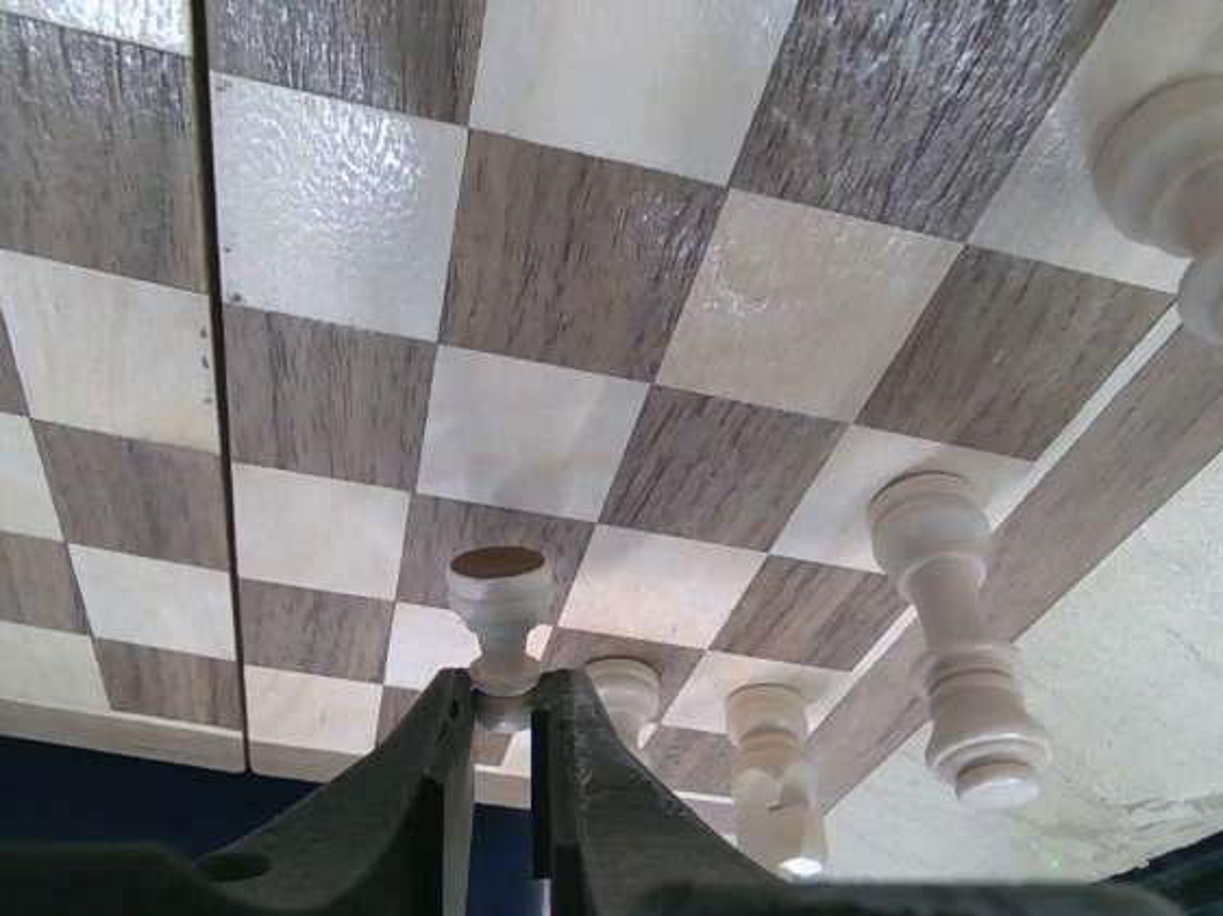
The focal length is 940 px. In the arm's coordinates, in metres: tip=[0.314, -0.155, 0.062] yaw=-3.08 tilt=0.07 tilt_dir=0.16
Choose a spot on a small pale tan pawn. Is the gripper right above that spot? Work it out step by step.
Small pale tan pawn: pixel (499, 616)
Going straight down, the gripper lands at: (535, 576)
Offset right in the image ≈ -0.003 m
Offset up in the image ≈ 0.016 m (measured parallel to the ground, though from here the point appears below the landing spot)
Image right, in the arm's axes = (cos(yaw), sin(yaw)) = (cos(-3.08), sin(-3.08)) = (-0.998, -0.062)
Image up, in the arm's axes = (-sin(yaw), cos(yaw)) = (0.062, -0.998)
Move = offset right · image right + offset up · image up = -0.003 · (-0.998, -0.062) + 0.016 · (0.062, -0.998) = (0.004, -0.016) m
New position = tip + move = (0.314, -0.155) + (0.004, -0.016) = (0.318, -0.171) m
Distance to move = √(0.004² + (-0.016)²) = 0.016 m
Lined up (within 0.02 m)? 0.016 < 0.02, so yes
